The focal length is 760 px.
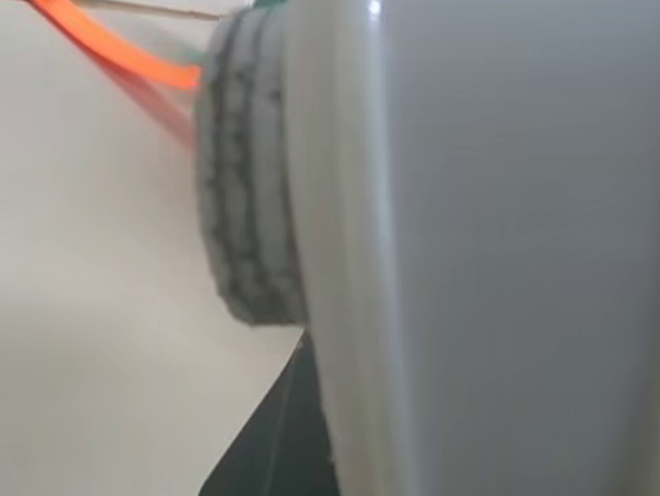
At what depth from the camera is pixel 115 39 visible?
31.3 cm

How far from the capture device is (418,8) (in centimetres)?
5.7

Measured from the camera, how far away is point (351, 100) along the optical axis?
0.186 ft

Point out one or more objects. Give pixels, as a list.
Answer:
- box (2, 266)

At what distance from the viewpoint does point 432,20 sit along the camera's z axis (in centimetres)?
5.6

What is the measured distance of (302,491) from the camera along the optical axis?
2.52 inches

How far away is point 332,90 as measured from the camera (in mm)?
58

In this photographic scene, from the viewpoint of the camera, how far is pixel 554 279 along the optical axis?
0.187ft
